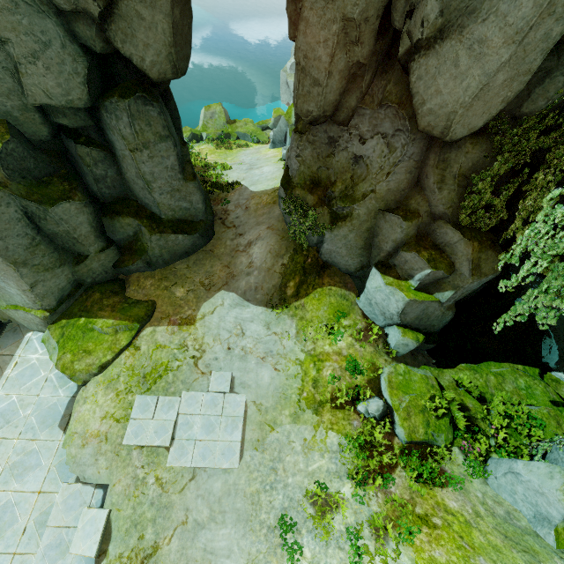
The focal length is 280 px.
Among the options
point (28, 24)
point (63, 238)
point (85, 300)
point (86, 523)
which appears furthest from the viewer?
point (85, 300)

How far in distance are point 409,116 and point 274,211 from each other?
7.29 metres

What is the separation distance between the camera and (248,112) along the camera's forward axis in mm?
50750

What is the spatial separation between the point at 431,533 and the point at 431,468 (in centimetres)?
197

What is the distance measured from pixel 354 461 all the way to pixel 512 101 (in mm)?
11656

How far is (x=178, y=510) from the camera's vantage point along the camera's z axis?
8.89 metres

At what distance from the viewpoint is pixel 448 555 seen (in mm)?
7145

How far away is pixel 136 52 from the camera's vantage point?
8688 millimetres

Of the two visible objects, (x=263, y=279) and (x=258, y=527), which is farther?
(x=263, y=279)

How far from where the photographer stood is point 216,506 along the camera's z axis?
901 cm

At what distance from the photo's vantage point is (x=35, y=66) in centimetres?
825

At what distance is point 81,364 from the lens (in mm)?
10812

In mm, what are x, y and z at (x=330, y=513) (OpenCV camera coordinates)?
(1543, 7299, 8898)

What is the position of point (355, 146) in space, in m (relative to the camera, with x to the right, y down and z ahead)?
(2.60, -4.78, 9.96)

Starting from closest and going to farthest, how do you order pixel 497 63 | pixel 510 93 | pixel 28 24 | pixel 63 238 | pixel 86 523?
pixel 497 63 → pixel 510 93 → pixel 28 24 → pixel 86 523 → pixel 63 238

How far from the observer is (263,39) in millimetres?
76312

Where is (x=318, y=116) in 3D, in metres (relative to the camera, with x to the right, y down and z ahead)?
(1.18, -5.32, 9.08)

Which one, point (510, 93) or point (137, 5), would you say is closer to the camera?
point (510, 93)

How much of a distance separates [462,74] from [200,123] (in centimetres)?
2676

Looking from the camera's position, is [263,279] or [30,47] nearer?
[30,47]

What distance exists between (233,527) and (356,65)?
1417cm

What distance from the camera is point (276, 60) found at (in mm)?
73312

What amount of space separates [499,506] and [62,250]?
17679mm
